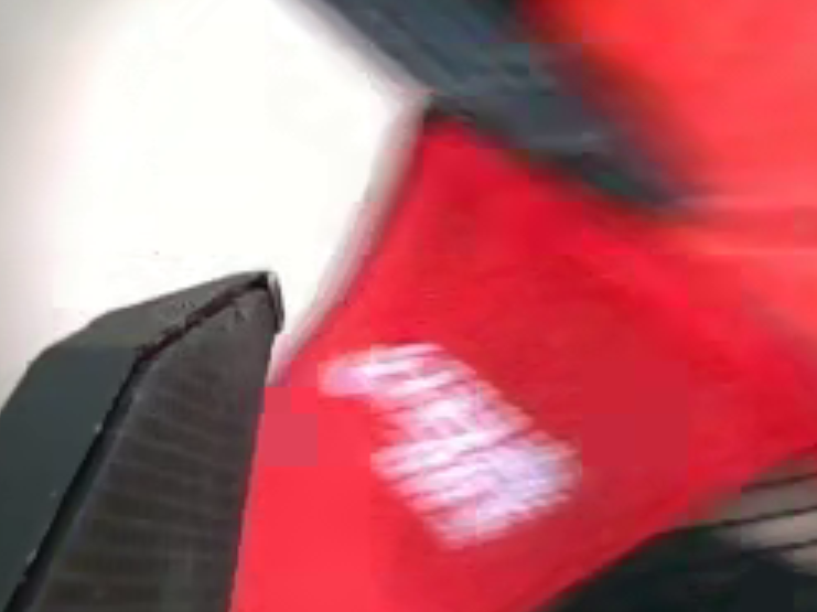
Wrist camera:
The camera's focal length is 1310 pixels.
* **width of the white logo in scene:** 2.0 cm.
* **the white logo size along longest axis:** 3.4 cm.
